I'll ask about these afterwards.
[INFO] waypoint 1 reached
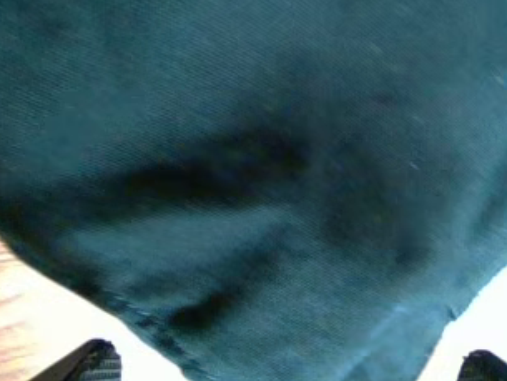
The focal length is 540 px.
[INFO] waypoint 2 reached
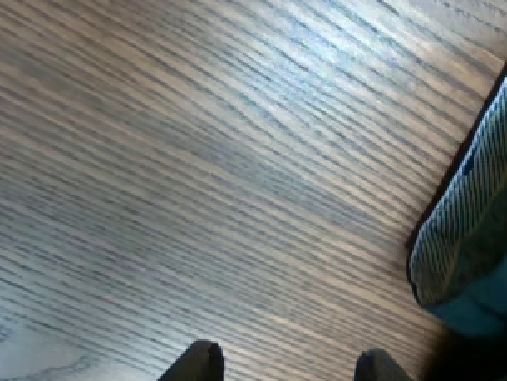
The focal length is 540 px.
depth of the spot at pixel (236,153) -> 18.8 cm
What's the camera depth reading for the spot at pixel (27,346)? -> 19.7 cm
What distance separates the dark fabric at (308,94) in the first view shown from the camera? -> 11.9 cm
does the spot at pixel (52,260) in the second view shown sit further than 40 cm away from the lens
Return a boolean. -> False
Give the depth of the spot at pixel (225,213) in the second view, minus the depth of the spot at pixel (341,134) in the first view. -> 6.6 cm
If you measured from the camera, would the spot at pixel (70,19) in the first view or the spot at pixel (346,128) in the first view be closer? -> The spot at pixel (70,19) in the first view
